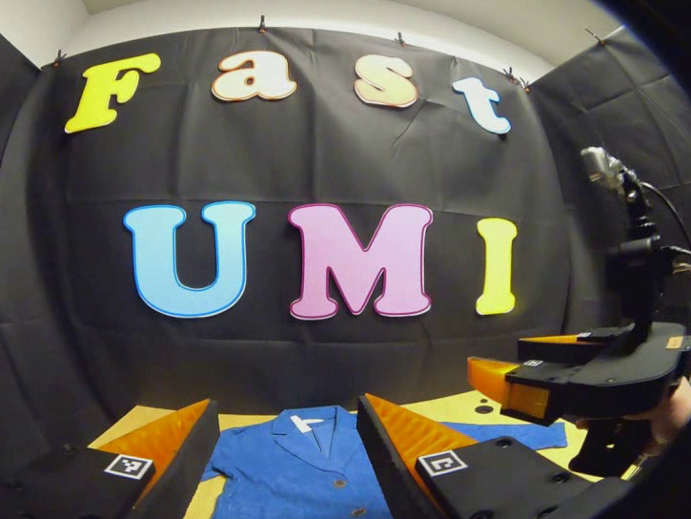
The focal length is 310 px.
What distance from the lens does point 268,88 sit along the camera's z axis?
0.767 meters

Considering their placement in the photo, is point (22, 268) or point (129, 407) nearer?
point (22, 268)

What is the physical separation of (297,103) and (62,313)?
107.7 centimetres

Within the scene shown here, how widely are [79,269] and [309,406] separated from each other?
0.883 meters

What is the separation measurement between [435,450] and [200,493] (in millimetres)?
619

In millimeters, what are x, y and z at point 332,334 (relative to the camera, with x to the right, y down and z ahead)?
(-32, 238, 833)

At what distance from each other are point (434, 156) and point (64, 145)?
1.239 m

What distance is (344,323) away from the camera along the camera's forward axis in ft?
2.748

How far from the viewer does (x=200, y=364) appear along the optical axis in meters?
0.765

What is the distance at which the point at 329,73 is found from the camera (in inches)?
31.41

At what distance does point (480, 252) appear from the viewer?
91.2cm

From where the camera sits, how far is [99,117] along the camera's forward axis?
65.5 centimetres

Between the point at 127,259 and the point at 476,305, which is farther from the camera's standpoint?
the point at 476,305

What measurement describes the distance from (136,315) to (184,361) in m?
0.213

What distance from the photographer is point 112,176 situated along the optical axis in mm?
685

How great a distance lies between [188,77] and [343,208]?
2.290 ft

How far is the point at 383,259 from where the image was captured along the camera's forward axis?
0.841 metres

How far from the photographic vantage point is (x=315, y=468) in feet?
1.744

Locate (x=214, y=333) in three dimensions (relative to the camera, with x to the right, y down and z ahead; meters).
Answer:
(-0.359, 0.237, 0.770)

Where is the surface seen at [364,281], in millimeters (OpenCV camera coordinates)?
(54, 69, 835)
